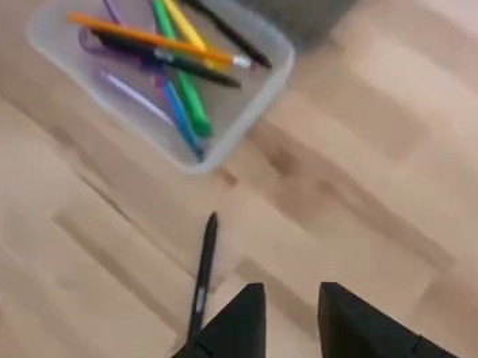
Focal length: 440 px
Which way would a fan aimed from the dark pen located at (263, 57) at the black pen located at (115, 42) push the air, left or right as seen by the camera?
Left.
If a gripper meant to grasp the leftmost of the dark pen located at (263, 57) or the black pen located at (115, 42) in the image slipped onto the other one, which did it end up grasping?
The dark pen.
